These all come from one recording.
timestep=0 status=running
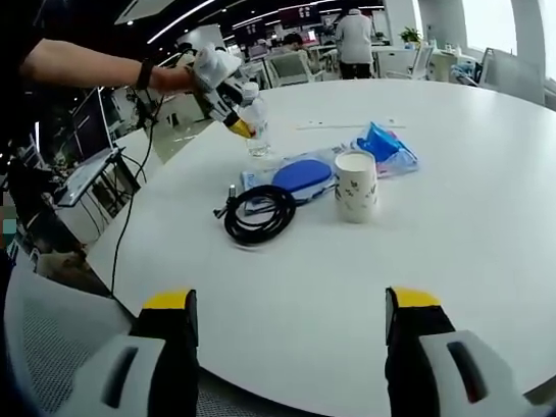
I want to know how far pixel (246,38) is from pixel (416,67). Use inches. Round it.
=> 108
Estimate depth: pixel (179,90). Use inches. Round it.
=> 13
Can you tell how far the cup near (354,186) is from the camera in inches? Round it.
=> 10
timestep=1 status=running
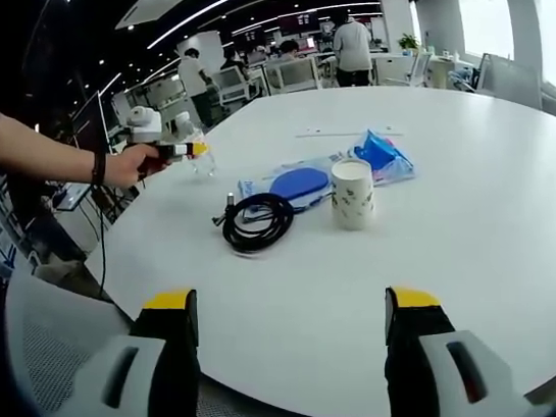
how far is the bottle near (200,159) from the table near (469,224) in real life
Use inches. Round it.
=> 22
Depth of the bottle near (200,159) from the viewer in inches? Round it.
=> 19
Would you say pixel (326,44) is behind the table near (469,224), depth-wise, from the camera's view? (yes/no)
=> Yes
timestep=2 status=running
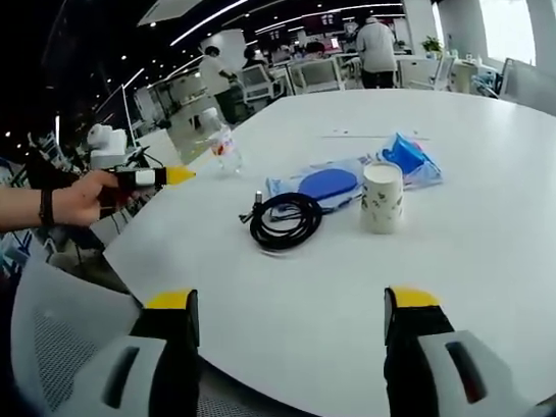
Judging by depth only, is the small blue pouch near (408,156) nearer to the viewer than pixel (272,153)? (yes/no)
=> Yes
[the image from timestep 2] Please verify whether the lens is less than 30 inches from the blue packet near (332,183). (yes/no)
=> Yes
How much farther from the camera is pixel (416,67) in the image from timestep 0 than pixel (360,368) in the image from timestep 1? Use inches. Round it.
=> 47
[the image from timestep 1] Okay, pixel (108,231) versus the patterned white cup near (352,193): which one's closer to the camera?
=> patterned white cup near (352,193)
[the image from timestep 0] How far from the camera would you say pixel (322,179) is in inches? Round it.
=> 14
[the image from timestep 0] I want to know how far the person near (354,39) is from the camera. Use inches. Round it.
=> 67
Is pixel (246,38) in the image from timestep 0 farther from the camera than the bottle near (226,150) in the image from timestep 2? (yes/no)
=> Yes
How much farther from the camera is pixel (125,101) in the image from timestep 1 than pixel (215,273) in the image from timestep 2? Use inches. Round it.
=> 149
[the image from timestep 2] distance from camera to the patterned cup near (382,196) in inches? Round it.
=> 10
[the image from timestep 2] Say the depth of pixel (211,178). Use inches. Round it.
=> 22
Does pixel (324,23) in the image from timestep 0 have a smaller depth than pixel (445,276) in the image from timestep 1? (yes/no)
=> No
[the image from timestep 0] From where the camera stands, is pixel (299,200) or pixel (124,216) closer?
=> pixel (299,200)
